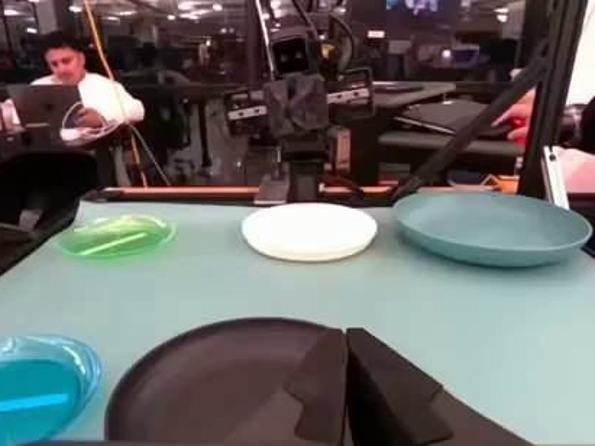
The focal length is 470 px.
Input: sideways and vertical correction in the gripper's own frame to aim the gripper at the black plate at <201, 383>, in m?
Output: left by 0.087; down by 0.158
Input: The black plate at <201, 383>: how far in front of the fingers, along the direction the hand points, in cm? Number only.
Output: 22.0
